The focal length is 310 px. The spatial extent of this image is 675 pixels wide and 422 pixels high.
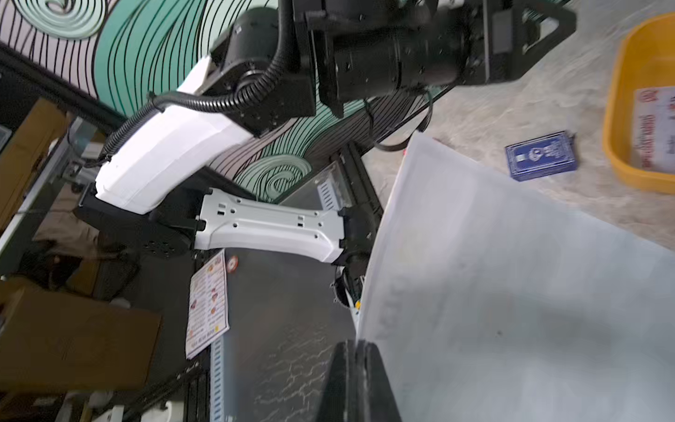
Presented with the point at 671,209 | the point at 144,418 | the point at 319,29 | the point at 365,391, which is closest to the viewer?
the point at 365,391

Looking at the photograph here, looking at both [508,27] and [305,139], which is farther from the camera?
[305,139]

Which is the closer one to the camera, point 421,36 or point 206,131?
point 421,36

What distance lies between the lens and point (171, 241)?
37.3 centimetres

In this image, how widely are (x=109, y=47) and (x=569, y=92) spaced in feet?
2.51

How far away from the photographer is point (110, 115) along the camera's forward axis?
1.854 feet

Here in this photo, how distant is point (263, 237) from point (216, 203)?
7.2 centimetres

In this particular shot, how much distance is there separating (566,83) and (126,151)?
646 millimetres

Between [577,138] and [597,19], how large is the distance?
24.0 cm

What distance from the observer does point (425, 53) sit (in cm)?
21.8

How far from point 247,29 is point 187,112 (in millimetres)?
73

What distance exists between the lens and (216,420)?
66.9 cm

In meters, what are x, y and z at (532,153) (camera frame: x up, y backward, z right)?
(0.088, -0.488, 0.318)

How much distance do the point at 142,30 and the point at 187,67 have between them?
78mm

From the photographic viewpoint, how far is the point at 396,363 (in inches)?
5.53

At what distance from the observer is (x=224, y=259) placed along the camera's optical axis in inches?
33.59

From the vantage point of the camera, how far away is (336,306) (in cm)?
61.1

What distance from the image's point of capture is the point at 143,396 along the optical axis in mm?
826

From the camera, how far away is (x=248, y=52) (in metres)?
0.20

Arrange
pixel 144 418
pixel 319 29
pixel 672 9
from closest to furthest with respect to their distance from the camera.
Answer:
1. pixel 319 29
2. pixel 672 9
3. pixel 144 418

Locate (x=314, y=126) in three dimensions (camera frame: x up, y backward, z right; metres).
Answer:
(0.184, -0.712, -0.049)

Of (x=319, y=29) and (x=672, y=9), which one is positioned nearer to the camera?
(x=319, y=29)

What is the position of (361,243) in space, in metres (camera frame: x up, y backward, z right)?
(-0.045, -0.491, 0.040)
